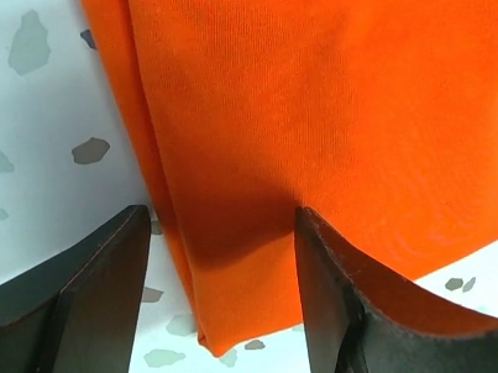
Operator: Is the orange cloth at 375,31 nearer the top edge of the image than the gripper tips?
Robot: yes
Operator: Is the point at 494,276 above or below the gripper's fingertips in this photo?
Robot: below
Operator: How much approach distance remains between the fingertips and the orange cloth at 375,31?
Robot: 0.040 m
